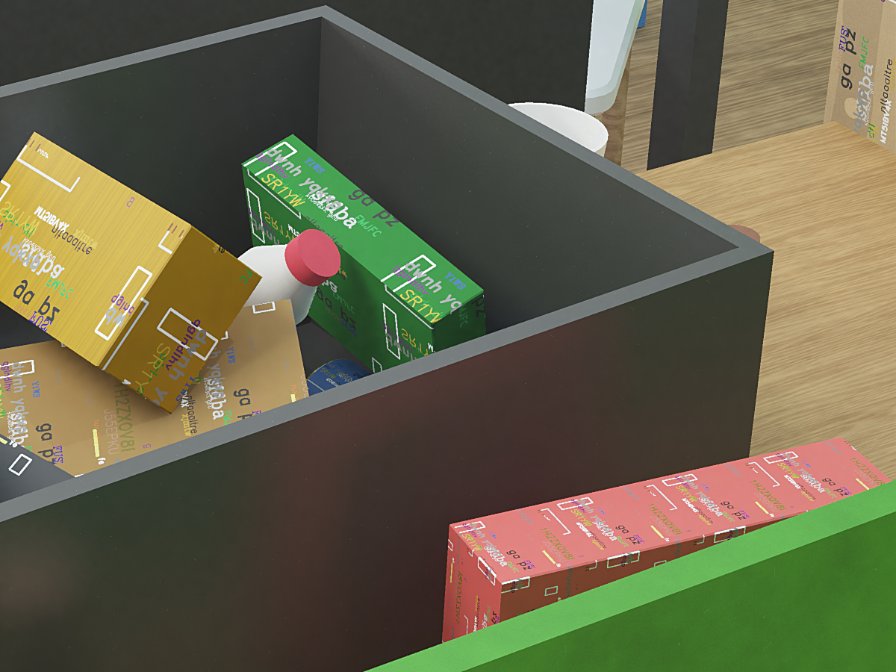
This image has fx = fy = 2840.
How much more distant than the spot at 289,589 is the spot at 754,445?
Just about 0.39 meters.

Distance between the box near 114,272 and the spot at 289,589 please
I get 0.22 meters.

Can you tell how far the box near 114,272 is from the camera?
It's about 1.51 meters away.

